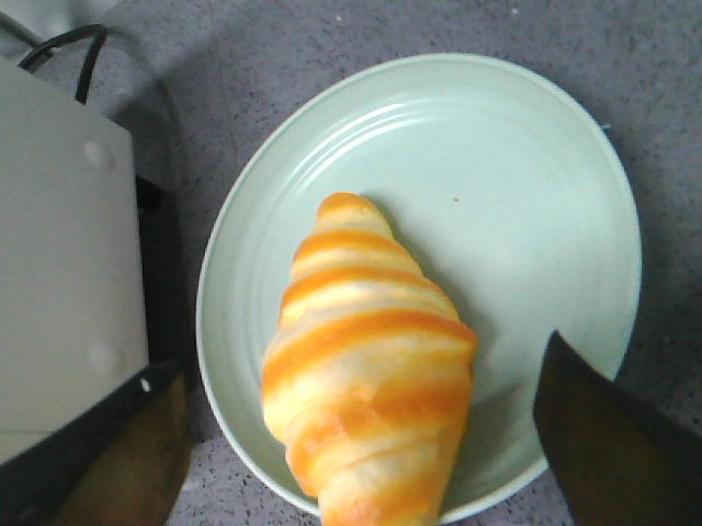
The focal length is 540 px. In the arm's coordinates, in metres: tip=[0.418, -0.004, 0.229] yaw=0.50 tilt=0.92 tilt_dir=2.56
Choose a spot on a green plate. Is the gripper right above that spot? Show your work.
Green plate: at (496, 178)
Where the gripper would land: (506, 432)
Error right in the image ~ 0.010 m
Error up in the image ~ 0.103 m
Image right, in the arm's axes = (cos(yaw), sin(yaw)) = (cos(0.50), sin(0.50)) = (0.878, 0.479)
Image up, in the arm's axes = (-sin(yaw), cos(yaw)) = (-0.479, 0.878)
Move = error right * image right + error up * image up = 0.010 * (0.878, 0.479) + 0.103 * (-0.479, 0.878) = (-0.041, 0.095) m
Goal = tip + move = (0.418, -0.004) + (-0.041, 0.095) = (0.377, 0.091) m
Distance to move = sqrt((-0.041)**2 + 0.095**2) = 0.103 m
Lined up (within 0.02 m)? 0.103 >= 0.02, so no
